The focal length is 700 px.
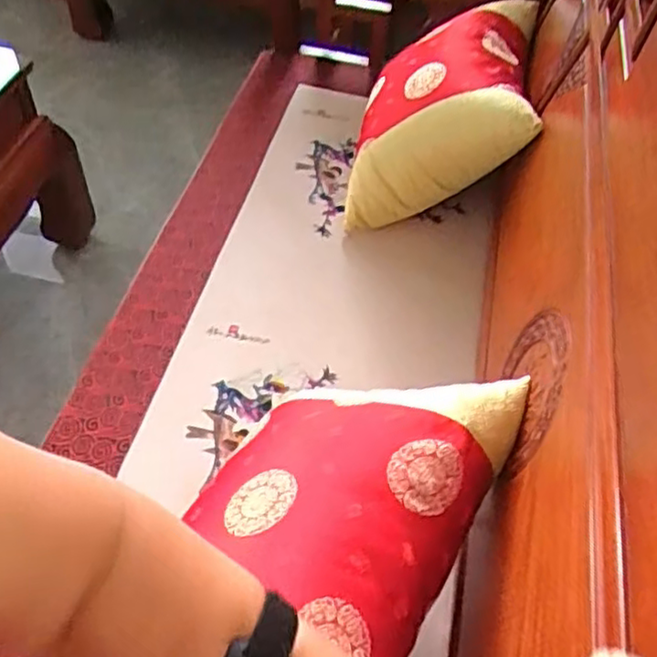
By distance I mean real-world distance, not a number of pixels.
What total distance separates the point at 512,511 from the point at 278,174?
866 millimetres

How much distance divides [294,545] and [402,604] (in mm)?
114

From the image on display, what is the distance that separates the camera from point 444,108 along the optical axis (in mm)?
1116

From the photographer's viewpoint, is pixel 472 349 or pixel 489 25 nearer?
pixel 472 349

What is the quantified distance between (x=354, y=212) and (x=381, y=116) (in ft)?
0.593

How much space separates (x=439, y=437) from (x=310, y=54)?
4.070ft

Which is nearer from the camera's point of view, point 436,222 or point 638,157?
point 638,157

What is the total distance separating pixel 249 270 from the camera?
1.164 metres

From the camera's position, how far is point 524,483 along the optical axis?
69.5 cm

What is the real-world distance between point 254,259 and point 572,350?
62.6 centimetres

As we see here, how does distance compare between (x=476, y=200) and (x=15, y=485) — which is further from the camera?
(x=476, y=200)

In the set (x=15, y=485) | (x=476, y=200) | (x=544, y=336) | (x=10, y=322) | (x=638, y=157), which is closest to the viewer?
(x=15, y=485)

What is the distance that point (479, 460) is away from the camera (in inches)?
28.13

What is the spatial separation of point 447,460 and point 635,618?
0.896ft

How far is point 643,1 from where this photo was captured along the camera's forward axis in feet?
2.667

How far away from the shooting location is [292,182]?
135.1 cm

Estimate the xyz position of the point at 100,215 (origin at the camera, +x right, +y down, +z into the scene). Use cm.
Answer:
(-76.8, -38.1, 234.9)

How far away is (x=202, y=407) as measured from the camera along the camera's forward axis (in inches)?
39.87

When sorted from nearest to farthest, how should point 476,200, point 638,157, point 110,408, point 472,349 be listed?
point 638,157 < point 110,408 < point 472,349 < point 476,200

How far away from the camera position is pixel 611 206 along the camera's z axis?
2.353 ft

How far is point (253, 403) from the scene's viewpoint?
3.359 ft

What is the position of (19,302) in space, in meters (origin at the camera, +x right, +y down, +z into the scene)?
(-0.724, -0.062, 1.640)

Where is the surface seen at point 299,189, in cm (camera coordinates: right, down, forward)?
(-5.6, -26.7, 133.6)
